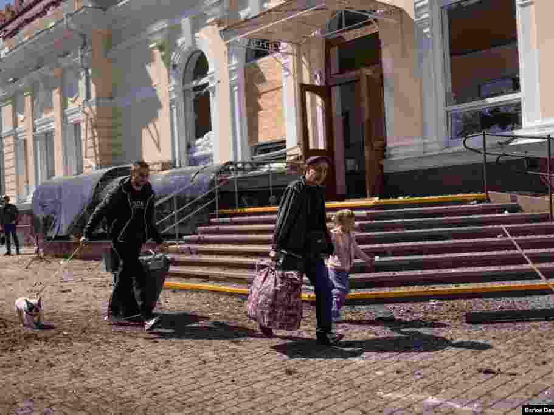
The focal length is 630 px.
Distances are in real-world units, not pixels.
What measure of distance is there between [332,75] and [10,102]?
18.0 m

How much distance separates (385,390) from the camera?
14.7ft

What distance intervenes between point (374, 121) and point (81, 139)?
1268 cm

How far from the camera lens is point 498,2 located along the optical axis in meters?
11.9

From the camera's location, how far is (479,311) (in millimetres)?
6483

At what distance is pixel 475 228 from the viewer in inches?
352

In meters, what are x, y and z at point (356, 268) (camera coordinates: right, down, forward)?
(1.03, 0.79, 8.16)

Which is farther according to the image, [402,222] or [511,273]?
[402,222]

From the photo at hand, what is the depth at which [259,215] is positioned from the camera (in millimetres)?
11860

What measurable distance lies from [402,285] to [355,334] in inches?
74.5

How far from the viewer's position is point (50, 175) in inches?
981

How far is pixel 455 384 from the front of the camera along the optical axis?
14.7 feet

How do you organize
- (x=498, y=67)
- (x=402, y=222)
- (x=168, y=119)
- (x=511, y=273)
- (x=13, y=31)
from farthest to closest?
(x=13, y=31) → (x=168, y=119) → (x=498, y=67) → (x=402, y=222) → (x=511, y=273)

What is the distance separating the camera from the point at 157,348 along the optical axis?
5.97m

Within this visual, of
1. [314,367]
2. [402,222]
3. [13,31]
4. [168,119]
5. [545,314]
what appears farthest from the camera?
[13,31]

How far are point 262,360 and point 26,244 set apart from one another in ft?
55.6

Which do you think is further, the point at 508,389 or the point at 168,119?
the point at 168,119

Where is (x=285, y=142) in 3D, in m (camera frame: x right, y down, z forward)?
(0.21, -1.59, 15.34)

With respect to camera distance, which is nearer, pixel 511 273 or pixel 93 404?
pixel 93 404

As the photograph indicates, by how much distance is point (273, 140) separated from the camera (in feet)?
51.4

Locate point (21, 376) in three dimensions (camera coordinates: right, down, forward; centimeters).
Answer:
(-208, 138, 512)

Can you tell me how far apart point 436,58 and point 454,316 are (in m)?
7.20

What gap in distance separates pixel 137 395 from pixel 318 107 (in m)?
10.7
